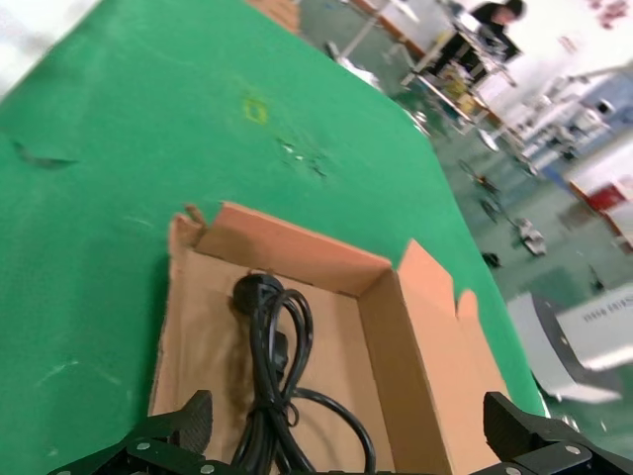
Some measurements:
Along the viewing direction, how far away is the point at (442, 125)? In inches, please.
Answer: 165
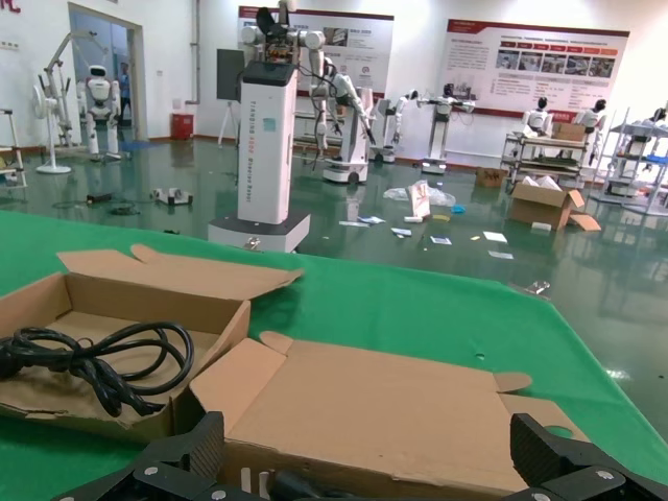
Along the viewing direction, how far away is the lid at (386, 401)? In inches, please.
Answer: 15
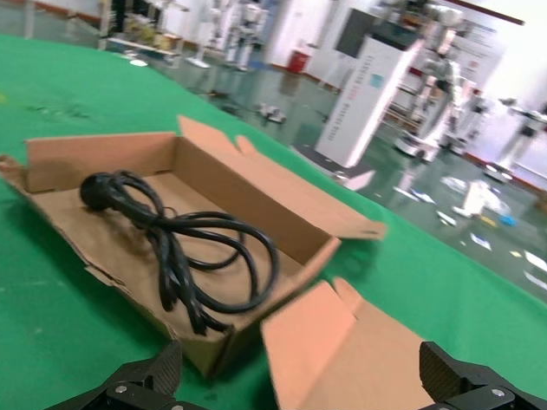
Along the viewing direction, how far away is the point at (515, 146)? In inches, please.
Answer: 221
